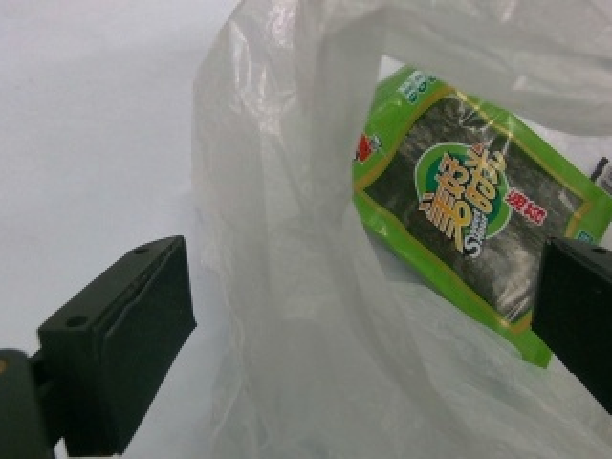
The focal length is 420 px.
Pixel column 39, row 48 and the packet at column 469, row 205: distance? 8.4 in
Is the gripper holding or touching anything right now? It doesn't appear to be holding anything; the fingers are open on either side of the view.
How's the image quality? Evenly lit but slightly soft and grainy.
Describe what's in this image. A translucent white plastic bag lies on a white surface with a green-edged snack packet with Chinese lettering showing through its opening, and black gripper fingers are visible at the left and right edges.
